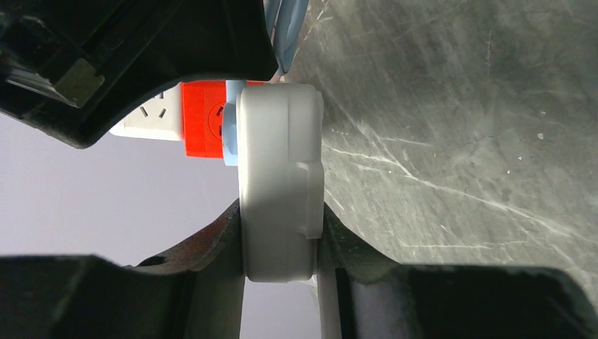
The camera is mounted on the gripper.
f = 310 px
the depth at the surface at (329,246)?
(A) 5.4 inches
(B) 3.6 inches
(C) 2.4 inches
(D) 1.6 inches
(B) 3.6 inches
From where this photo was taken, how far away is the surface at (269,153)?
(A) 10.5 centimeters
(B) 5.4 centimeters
(A) 10.5 centimeters
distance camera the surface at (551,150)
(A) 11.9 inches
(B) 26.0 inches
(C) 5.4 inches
(C) 5.4 inches
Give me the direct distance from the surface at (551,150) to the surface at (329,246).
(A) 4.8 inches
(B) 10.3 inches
(A) 4.8 inches
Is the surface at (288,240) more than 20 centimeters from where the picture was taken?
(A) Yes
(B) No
(B) No
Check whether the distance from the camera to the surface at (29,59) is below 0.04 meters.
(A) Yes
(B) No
(B) No
